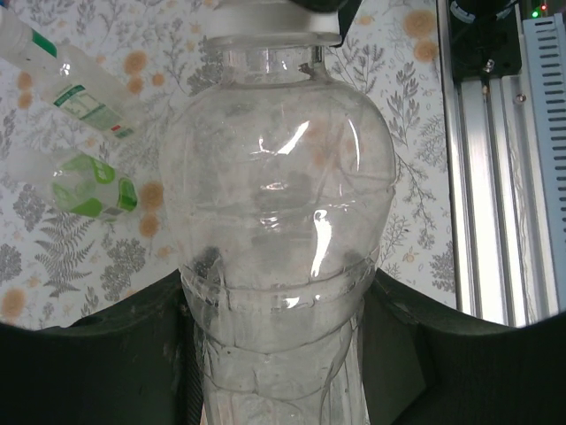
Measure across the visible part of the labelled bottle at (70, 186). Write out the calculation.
Actual size ~ 6.5 cm
Opposite edges: (59, 209), (86, 154)
Apparent size = sqrt((86 - 59)**2 + (209 - 154)**2) = 61 px
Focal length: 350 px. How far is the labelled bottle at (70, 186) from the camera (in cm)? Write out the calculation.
Depth = focal length * actual size / apparent size = 350 * 6.5 / 61 = 37.3 cm
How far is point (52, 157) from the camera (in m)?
0.340
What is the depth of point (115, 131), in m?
0.461
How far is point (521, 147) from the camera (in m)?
0.376
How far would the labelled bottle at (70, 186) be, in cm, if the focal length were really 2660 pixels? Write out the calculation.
Depth = focal length * actual size / apparent size = 2660 * 6.5 / 61 = 283.4 cm
